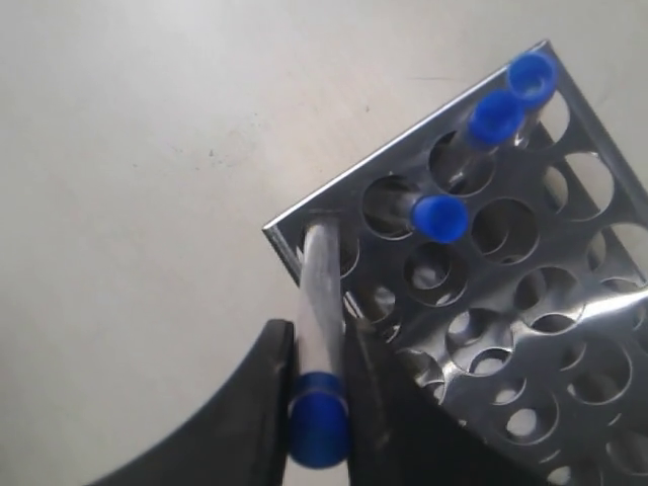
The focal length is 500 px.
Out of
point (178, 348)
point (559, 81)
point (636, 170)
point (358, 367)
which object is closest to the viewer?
point (358, 367)

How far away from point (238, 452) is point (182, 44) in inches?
9.30

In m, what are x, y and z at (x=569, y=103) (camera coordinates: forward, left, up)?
(0.157, -0.077, 0.037)

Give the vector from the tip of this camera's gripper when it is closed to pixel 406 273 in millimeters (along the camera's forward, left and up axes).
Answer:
(47, -29, 15)

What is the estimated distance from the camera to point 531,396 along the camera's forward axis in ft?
0.536

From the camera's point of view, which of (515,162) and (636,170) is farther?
(636,170)

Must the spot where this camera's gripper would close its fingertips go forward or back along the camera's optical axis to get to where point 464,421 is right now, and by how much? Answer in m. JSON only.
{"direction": "forward", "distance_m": 0.044}

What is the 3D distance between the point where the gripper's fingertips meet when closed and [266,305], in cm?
13.9

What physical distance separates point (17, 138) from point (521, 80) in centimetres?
25.7

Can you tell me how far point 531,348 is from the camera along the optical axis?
0.162 metres

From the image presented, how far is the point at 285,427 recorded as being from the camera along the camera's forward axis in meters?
0.091

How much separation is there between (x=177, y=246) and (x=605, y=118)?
218 mm

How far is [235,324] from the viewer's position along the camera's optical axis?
25.7 cm

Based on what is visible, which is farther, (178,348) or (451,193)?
(178,348)

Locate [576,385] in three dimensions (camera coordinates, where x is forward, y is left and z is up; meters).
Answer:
(0.163, -0.082, -0.053)

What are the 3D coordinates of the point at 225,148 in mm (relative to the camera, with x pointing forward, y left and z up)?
(257, 50, 38)

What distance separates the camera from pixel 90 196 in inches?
10.44

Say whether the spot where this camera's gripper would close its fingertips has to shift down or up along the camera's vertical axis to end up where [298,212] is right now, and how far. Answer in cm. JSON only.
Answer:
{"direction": "up", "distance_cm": 3.6}

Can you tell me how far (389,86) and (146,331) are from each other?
177 mm

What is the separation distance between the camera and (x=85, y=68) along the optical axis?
26.5 centimetres

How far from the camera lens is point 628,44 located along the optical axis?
23.4cm

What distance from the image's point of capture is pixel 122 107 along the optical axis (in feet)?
0.862

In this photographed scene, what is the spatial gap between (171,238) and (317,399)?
0.620 feet

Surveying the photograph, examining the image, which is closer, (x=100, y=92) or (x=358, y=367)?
(x=358, y=367)

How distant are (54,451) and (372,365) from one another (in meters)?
0.250

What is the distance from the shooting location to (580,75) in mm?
237

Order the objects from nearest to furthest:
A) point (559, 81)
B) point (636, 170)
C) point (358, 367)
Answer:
point (358, 367) → point (559, 81) → point (636, 170)
